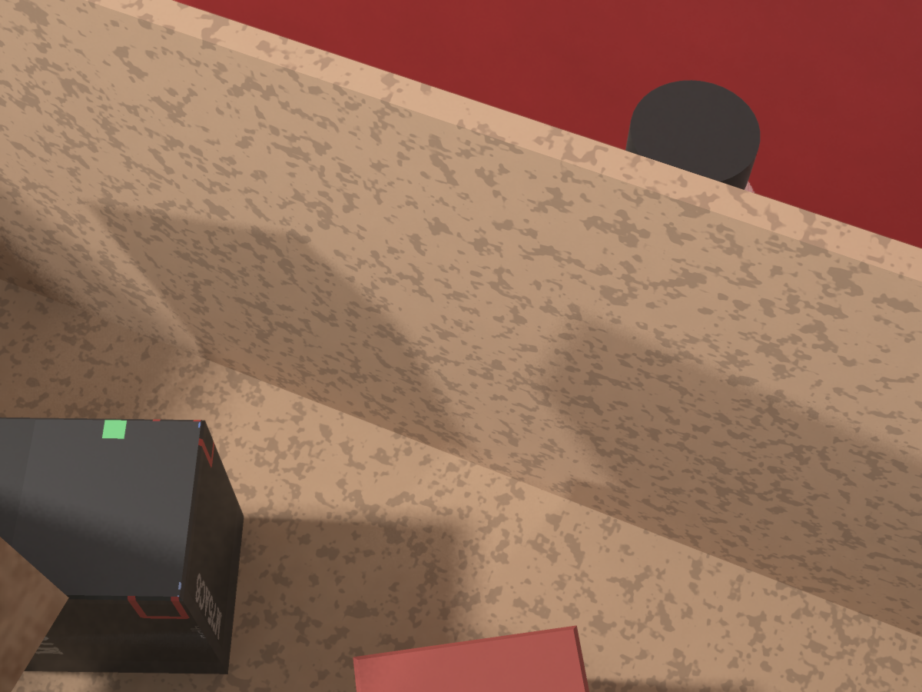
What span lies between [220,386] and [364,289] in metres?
0.10

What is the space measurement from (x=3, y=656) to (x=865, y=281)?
20.1 centimetres

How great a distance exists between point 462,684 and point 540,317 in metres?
0.09

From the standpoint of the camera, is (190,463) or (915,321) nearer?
(915,321)

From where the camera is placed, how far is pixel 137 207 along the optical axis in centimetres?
35.6

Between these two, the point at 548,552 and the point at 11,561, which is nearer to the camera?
the point at 11,561

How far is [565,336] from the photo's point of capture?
1.050 feet

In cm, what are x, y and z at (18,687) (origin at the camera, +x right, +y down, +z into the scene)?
(-12.8, 9.9, 37.8)

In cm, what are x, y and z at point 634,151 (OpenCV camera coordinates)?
(4.0, -4.5, 30.0)

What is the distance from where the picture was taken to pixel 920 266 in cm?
24.9

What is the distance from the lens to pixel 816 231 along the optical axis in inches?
9.96

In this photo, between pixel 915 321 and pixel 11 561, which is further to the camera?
pixel 11 561

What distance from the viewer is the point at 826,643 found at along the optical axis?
38.3cm

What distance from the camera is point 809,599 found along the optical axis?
0.39 meters

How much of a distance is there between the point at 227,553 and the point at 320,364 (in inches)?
2.47

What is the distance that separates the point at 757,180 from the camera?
0.72 meters

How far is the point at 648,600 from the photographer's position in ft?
1.28
